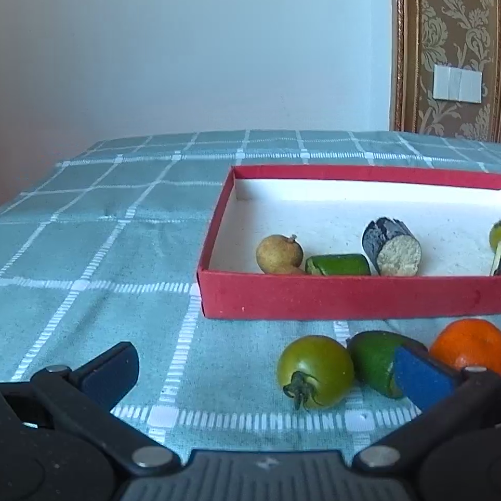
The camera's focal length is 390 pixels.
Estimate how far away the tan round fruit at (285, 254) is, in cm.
25.5
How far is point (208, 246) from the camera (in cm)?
24.2
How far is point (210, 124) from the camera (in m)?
0.85
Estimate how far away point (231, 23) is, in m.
0.76
